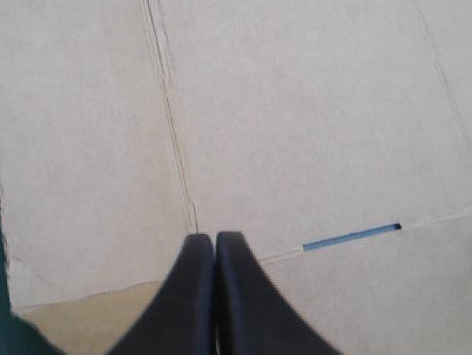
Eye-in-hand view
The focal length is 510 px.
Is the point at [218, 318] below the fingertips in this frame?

Yes.

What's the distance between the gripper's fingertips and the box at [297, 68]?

Looks like 23 cm.

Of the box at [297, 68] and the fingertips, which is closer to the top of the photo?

The box at [297, 68] is nearer the top of the photo than the fingertips.

